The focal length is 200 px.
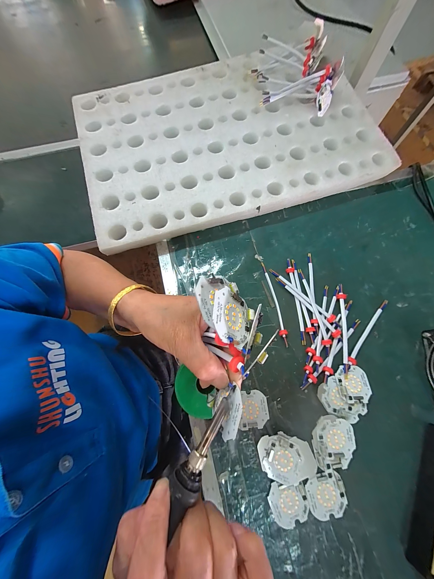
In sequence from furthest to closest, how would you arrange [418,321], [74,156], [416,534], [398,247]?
[74,156] > [398,247] > [418,321] > [416,534]

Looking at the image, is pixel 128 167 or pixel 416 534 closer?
pixel 416 534

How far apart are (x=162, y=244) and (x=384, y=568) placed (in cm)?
51.1

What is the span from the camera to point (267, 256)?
0.352m

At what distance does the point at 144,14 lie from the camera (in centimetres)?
71.1

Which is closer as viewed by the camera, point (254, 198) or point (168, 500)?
point (168, 500)

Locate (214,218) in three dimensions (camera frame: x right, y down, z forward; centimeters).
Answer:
(-0.4, -12.0, 33.3)

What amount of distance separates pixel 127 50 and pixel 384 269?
92.2 centimetres

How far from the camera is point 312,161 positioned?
36.6cm

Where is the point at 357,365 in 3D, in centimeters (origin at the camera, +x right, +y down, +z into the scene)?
(20.6, 11.2, 29.1)

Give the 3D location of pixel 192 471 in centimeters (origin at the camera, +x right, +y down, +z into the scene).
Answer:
(-1.8, 13.5, 14.8)

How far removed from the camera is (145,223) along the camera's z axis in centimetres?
32.9

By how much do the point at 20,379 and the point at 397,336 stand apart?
466 millimetres

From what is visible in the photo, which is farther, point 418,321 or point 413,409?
point 418,321

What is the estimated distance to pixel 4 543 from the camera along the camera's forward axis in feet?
0.422

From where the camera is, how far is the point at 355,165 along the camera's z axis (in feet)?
1.187

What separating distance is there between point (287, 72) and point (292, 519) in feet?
2.493

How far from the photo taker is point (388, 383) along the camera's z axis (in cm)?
28.7

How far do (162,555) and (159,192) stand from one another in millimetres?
402

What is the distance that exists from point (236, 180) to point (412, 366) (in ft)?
1.326

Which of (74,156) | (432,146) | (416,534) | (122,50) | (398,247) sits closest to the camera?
(416,534)

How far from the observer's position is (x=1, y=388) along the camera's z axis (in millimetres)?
155

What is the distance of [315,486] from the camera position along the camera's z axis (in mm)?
248
